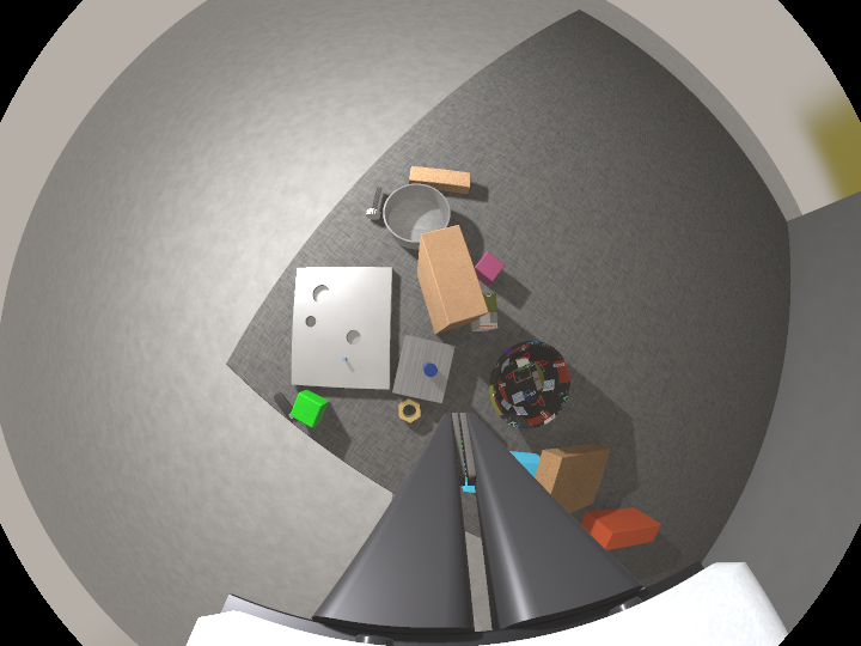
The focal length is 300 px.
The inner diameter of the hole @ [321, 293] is 0.9 in.
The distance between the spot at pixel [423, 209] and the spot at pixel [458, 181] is 2.5 in.
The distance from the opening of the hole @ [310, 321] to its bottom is 0.3 in.
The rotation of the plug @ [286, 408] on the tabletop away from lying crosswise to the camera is 51°.
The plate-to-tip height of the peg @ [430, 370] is 1.6 in.
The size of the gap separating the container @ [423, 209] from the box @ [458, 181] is 0.6 in.
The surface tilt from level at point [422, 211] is 0°.
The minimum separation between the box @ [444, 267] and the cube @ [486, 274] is 1.3 in.
